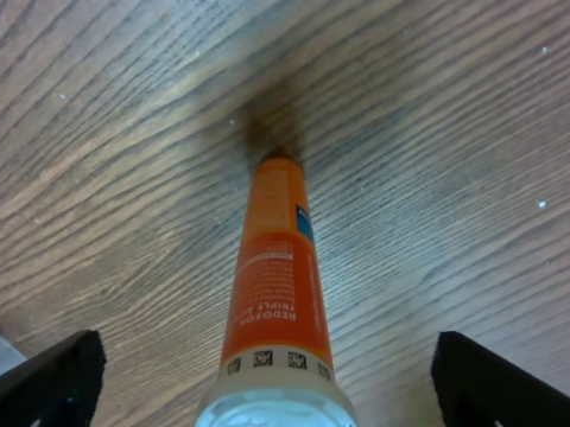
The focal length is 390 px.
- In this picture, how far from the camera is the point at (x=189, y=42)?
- 16.7 cm.
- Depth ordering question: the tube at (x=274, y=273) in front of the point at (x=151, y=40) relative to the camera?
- Yes.
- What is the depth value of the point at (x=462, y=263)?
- 22.3 cm.
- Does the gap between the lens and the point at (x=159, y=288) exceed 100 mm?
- Yes.
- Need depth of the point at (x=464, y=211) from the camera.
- 20.8 cm.
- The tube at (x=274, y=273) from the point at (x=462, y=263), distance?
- 15.6 cm.
